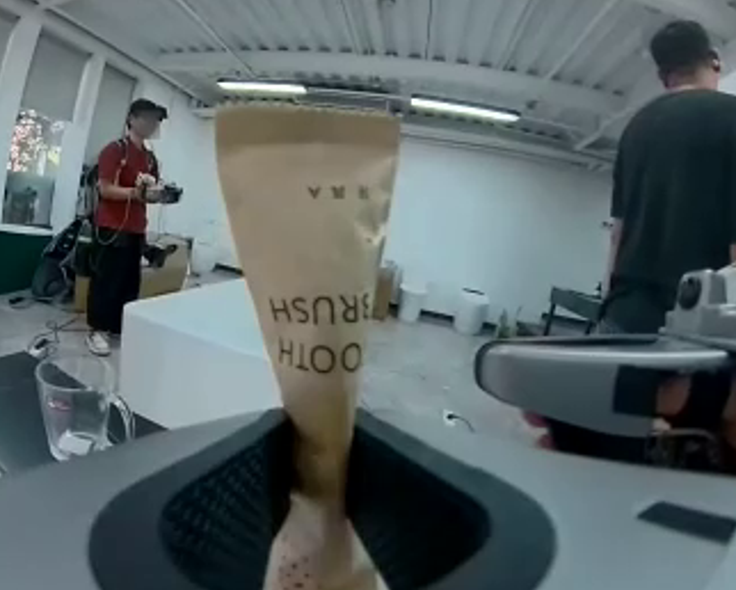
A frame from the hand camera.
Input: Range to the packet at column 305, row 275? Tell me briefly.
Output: Roughly 0.09 meters.
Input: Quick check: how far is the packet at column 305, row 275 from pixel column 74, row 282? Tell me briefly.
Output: Roughly 3.28 meters in a straight line.
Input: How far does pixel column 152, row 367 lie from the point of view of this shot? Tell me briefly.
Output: Roughly 1.20 meters.
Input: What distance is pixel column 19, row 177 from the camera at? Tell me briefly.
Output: Depth: 2.31 meters.
